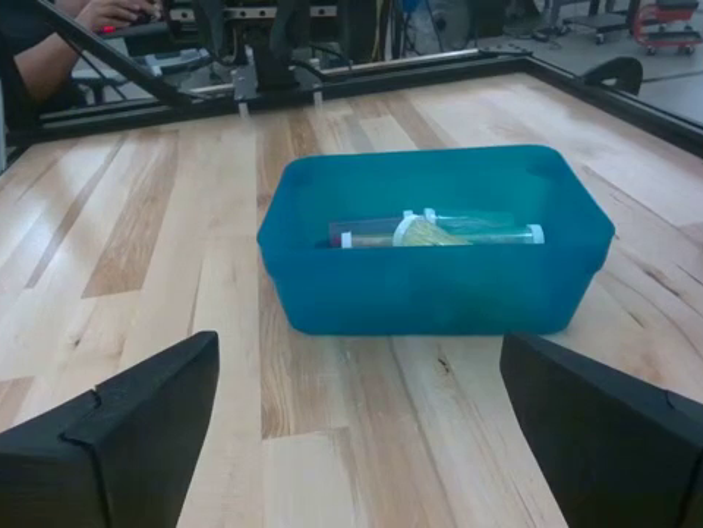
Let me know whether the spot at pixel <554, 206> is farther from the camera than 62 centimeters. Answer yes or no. No
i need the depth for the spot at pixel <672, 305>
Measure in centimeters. About 29.5 centimeters
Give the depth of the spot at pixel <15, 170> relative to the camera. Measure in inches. About 21.9 inches
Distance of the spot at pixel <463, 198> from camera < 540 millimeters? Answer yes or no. Yes
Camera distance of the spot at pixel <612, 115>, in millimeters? About 546 millimeters
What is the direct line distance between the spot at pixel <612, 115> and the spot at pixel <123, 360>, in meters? About 0.551 meters
